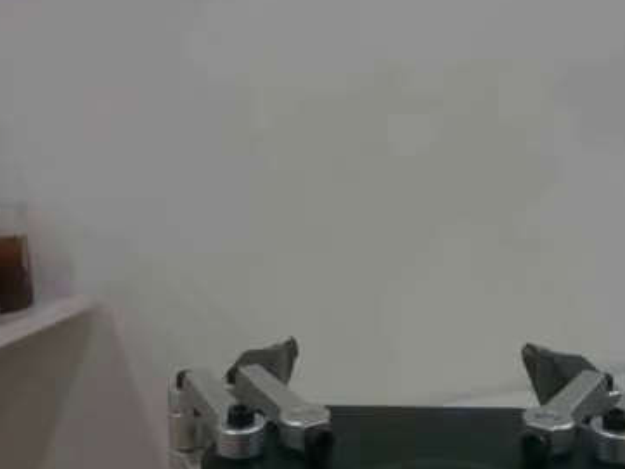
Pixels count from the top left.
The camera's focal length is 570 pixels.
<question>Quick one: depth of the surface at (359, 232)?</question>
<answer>About 67.1 centimetres.</answer>
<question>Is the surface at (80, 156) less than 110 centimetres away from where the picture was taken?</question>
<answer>Yes.</answer>
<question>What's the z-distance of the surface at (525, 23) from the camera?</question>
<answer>About 61.5 centimetres.</answer>
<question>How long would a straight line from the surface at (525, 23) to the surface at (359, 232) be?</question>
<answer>About 30.5 centimetres.</answer>
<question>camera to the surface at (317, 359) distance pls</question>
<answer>About 69.4 centimetres.</answer>
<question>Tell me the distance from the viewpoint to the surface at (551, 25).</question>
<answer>About 60.9 centimetres.</answer>
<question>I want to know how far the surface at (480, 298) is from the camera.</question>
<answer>About 64.9 centimetres.</answer>
